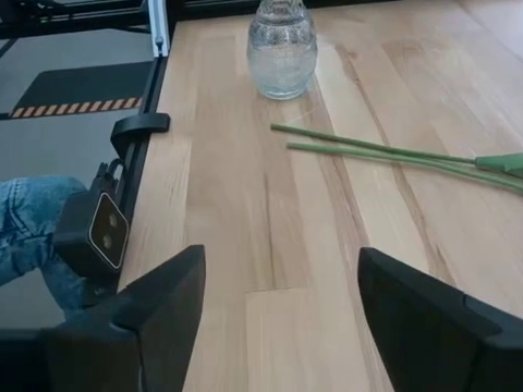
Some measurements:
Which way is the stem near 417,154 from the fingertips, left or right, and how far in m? The side-to-side move that centers the gripper on the stem near 417,154 is 0.138 m right.
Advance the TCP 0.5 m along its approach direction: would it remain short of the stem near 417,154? No.
